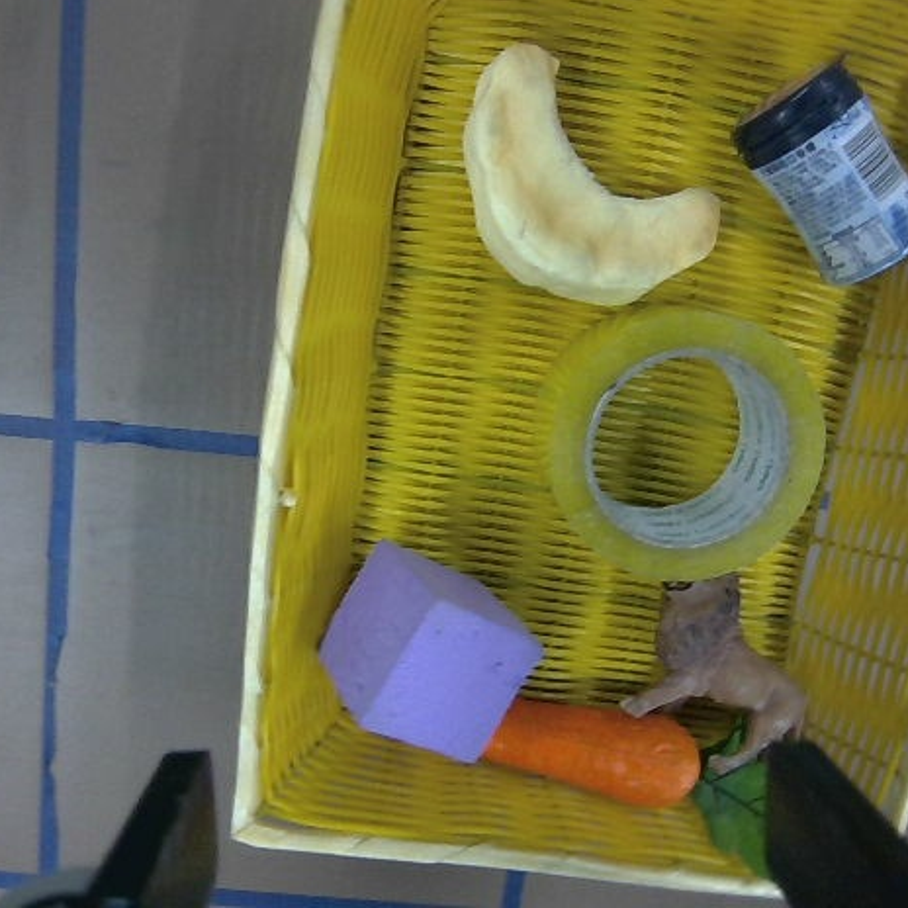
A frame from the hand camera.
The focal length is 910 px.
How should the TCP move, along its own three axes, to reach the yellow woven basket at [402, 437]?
21 mm to the left; 34 mm up; 252 mm forward

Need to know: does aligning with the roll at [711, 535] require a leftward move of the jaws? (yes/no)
No

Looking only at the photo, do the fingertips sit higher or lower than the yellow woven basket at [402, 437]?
Lower

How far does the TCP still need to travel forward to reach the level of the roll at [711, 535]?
217 mm

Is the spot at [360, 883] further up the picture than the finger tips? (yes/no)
No

